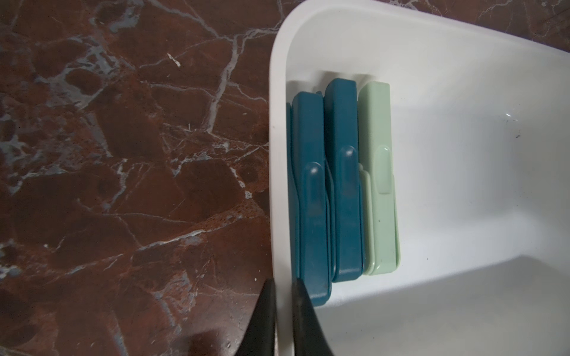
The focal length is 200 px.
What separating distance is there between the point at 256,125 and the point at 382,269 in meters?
0.143

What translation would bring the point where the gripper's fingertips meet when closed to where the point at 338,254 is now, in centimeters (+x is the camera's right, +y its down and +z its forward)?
(3.8, 0.0, 4.2)

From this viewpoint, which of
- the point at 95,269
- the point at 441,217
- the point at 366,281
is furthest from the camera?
the point at 441,217

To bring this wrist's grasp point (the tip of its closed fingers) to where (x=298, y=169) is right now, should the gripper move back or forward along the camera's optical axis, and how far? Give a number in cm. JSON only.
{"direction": "forward", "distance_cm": 4.0}

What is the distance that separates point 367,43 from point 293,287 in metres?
0.151

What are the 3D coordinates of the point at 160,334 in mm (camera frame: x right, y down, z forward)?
(-84, 101, 135)

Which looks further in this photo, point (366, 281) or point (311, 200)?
point (366, 281)

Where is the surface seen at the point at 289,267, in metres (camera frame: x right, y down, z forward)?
(0.003, 0.038, 0.088)

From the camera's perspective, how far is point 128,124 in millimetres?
141

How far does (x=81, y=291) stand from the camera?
0.412ft

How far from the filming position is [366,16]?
0.120m

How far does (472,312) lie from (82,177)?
33.7 centimetres

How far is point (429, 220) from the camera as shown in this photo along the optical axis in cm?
20.0

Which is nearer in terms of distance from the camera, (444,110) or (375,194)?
(375,194)

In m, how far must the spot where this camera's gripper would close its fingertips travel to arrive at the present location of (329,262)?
0.051

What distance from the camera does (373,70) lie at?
16.3 cm

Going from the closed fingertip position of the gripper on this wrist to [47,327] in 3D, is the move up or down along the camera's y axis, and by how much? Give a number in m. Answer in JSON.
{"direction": "down", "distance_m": 0.035}

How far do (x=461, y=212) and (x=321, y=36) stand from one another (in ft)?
0.732

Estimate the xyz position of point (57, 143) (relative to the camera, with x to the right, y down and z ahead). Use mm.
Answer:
(-146, -20, 129)

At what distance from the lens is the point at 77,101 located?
133 mm

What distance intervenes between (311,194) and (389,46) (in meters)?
0.115

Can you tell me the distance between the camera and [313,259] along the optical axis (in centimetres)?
13.2

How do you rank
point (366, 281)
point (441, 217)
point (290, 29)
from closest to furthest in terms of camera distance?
point (290, 29), point (366, 281), point (441, 217)

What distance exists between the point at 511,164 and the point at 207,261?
0.357 meters

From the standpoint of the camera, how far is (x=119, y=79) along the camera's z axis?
0.141 metres

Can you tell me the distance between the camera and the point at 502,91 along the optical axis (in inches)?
8.70

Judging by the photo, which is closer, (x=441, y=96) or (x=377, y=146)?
(x=377, y=146)
